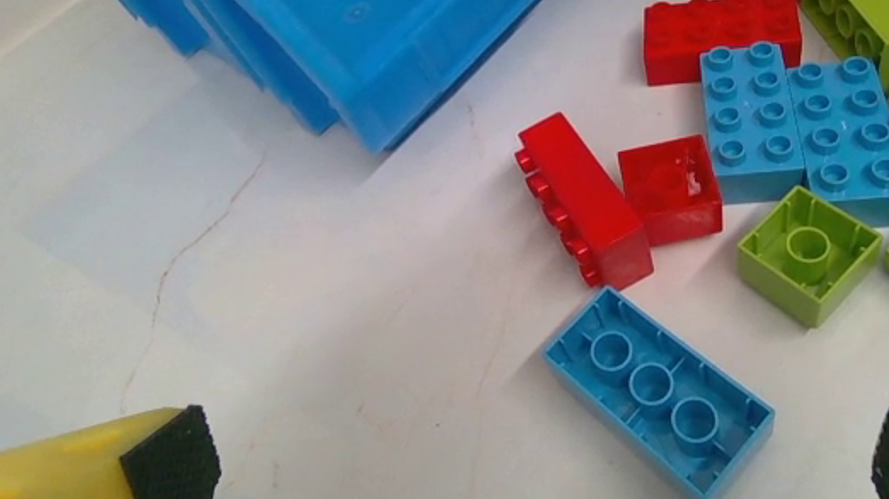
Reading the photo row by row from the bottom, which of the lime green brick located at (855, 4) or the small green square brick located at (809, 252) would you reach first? the small green square brick
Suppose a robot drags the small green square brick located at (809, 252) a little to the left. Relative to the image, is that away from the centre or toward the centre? toward the centre
